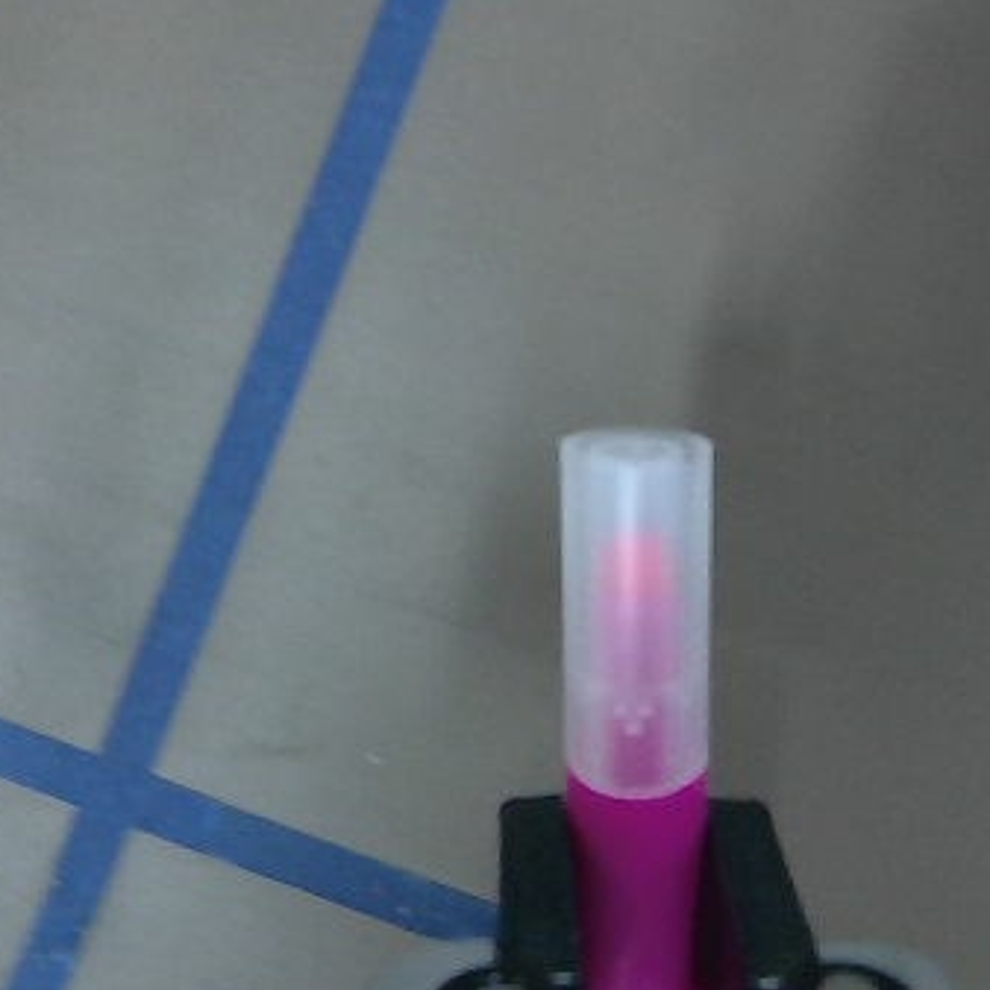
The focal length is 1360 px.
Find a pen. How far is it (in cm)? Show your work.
Pixel: (633, 486)
Opposite edges: (568, 762), (706, 762)
Span in pixels = 706 - 568 = 138 px
Physical span ~ 1.5 cm
Depth = focal length * physical span / span in pixels = 1360 * 1.5 / 138 = 14.8 cm
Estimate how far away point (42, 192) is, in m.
0.228
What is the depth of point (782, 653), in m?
0.236
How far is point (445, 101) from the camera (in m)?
0.227
